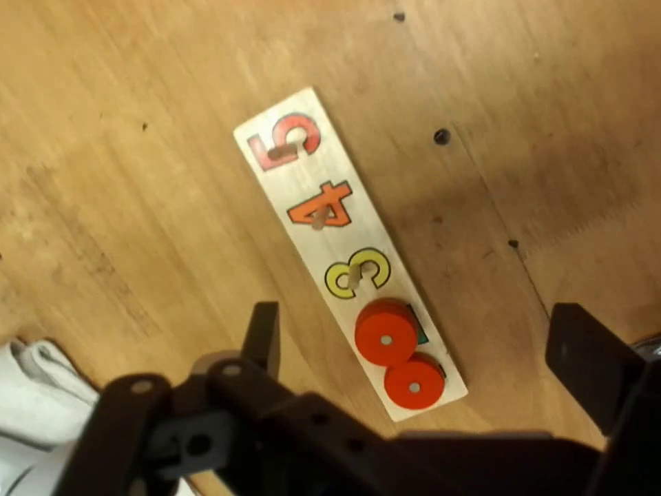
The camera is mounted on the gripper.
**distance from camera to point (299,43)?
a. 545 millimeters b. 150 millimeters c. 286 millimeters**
c

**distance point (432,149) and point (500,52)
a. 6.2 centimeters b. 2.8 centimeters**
a

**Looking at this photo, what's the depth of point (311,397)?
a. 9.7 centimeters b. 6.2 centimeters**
a

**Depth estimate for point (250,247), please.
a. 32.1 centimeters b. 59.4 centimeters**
a

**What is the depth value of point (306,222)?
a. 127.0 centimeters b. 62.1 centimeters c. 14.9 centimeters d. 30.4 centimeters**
d

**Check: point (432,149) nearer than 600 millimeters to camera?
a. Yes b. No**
a

